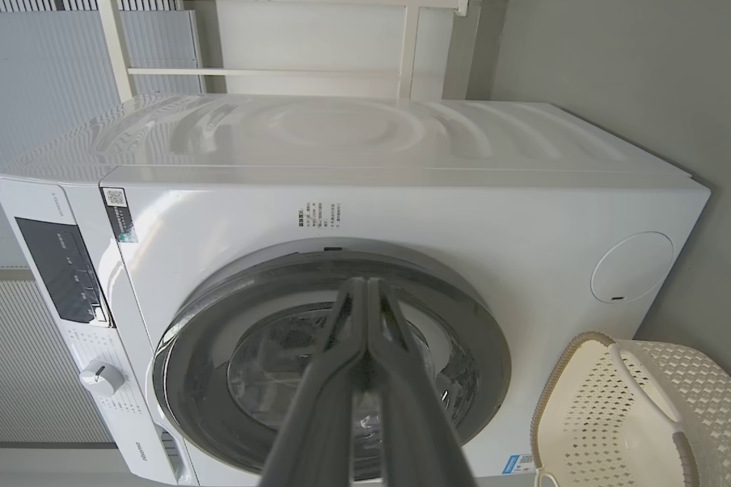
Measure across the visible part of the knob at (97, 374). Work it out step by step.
Physical span ≈ 5.1 cm
Edge pixels: (88, 365), (115, 392)
Span in pixels = √((115 − 88)² + (392 − 365)²) = 38 px
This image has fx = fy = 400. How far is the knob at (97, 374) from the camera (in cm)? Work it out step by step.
Distance = focal length × physical span ÷ span in pixels = 400 × 5.1 ÷ 38 = 53.7 cm
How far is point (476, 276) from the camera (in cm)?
46.9
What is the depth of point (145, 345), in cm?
50.0
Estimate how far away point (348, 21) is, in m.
1.051
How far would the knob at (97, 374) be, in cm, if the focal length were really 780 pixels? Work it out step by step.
Distance = focal length × physical span ÷ span in pixels = 780 × 5.1 ÷ 38 = 104.7 cm
